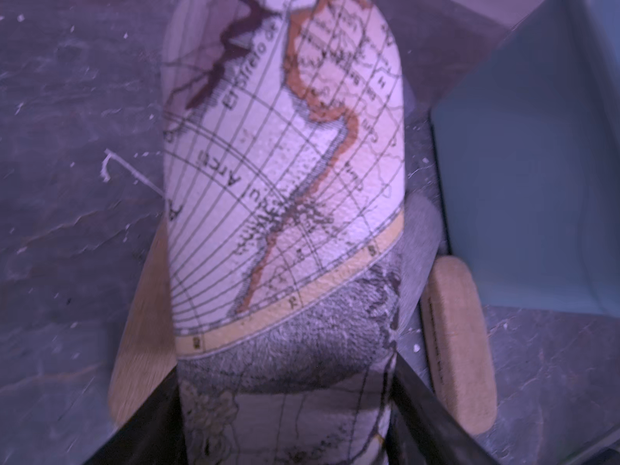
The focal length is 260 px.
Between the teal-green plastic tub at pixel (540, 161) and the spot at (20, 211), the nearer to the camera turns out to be the spot at (20, 211).
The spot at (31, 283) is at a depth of 0.164 m.
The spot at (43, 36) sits 0.195 m from the camera.
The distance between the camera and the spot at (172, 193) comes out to 0.059 m.
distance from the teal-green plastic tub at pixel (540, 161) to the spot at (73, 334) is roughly 0.404 m
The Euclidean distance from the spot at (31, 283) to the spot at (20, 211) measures 0.049 m.
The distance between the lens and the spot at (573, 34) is 0.233 m.
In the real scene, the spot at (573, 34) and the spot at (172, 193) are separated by 0.346 m, point to point.
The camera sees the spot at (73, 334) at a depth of 0.169 m.
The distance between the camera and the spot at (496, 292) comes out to 0.295 m.
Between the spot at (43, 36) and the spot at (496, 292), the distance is 0.481 m.
